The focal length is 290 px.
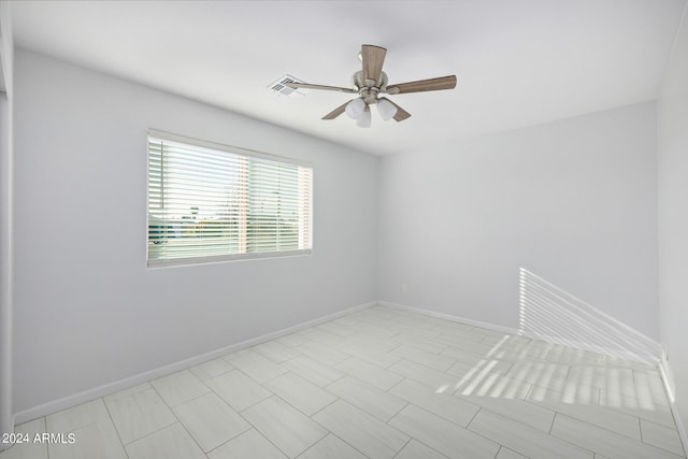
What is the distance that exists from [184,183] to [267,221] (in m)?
1.00

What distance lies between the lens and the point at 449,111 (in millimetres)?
2996

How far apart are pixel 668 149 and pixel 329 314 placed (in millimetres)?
3754

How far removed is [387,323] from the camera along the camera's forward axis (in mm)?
4004

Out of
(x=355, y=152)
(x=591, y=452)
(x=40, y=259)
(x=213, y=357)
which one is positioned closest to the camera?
(x=591, y=452)

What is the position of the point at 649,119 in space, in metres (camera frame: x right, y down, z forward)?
(2.95, -1.06, 2.79)

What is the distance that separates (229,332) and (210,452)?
140 centimetres

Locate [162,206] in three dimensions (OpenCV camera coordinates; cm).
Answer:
(-163, -20, 260)

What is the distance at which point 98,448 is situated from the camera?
171cm

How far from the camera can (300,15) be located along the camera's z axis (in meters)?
1.67

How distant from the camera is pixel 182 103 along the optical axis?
2.70m

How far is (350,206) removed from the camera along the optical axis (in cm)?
445

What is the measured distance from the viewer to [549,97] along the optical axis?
2.68 m

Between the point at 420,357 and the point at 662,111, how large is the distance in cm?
304

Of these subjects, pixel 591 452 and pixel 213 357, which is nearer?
pixel 591 452

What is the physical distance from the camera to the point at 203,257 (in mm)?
2859

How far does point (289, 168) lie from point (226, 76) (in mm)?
1449

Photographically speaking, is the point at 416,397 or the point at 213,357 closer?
the point at 416,397

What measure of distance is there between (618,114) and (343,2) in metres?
3.10

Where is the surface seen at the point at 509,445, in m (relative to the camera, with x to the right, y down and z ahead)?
(0.98, 1.28, 1.72)

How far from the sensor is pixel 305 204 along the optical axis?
3898 millimetres

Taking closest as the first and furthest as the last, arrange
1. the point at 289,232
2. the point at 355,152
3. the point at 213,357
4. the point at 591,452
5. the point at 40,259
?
the point at 591,452 → the point at 40,259 → the point at 213,357 → the point at 289,232 → the point at 355,152

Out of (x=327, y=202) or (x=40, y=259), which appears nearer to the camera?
(x=40, y=259)
